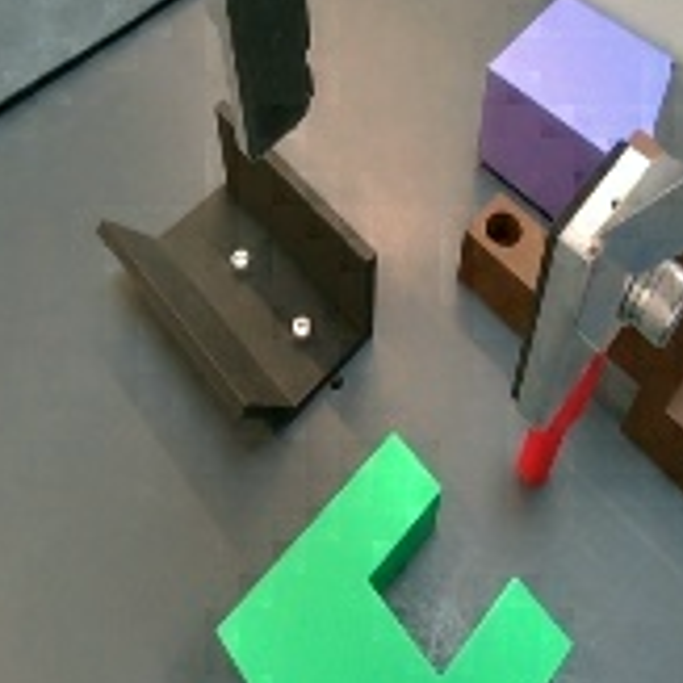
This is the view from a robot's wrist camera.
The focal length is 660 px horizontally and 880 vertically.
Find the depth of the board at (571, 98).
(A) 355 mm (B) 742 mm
A
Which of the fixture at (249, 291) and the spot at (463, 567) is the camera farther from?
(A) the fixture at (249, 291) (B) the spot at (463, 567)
A
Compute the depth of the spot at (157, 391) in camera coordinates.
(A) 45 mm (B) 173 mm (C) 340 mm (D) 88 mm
C
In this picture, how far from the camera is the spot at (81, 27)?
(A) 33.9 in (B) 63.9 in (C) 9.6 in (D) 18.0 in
D
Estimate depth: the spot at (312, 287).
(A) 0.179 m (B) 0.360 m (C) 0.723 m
B
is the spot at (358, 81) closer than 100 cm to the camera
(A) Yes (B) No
A
